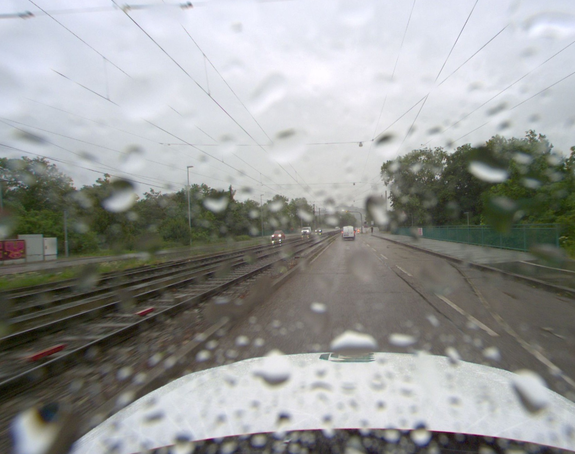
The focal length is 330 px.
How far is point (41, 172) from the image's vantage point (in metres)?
52.6

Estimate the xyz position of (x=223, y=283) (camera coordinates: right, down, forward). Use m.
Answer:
(-1.79, 1.69, 10.44)

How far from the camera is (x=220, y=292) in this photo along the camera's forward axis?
8720mm

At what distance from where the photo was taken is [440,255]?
16396 mm

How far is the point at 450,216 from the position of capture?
5743cm

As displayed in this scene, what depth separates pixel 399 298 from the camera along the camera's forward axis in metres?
6.83

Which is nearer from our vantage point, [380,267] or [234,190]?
[380,267]

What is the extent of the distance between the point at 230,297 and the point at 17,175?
56.6m

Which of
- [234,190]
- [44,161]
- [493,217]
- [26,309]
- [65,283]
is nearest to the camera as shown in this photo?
[26,309]

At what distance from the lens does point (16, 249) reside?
860 inches

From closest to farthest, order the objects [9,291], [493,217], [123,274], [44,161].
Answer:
[9,291] → [123,274] → [493,217] → [44,161]

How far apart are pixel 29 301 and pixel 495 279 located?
12141 millimetres

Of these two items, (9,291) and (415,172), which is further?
(415,172)

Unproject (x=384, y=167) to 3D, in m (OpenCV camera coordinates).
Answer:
(19.42, -11.57, 63.30)

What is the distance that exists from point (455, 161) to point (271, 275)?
6076 cm

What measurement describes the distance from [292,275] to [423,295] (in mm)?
4810

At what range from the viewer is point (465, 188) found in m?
57.4

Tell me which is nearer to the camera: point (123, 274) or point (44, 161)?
point (123, 274)

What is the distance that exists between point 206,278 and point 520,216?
17618 mm

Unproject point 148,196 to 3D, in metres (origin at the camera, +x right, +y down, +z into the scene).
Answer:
(-25.08, -5.68, 67.87)

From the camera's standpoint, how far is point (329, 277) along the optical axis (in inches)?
398

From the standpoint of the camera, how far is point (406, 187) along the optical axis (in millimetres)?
59471

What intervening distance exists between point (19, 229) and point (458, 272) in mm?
28471
